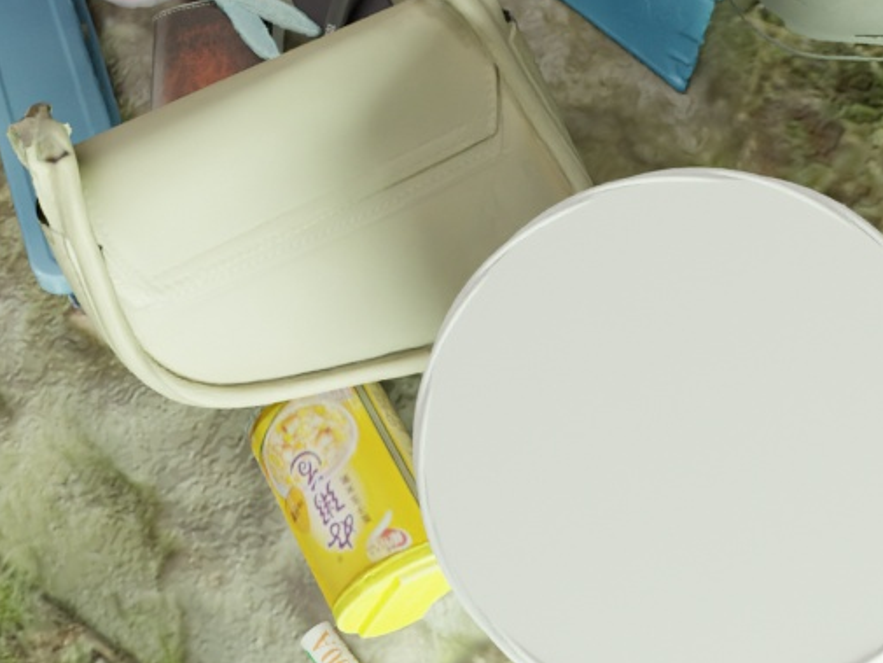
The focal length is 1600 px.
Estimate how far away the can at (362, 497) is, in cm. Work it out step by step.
Edges: (301, 398), (410, 625)
Physical span ≈ 11.2 cm
Apparent span = √((410 - 301)² + (625 - 398)²) = 252 px
Distance from the camera = focal length · physical span / apparent span = 1600 · 11.2 / 252 = 71.1 cm
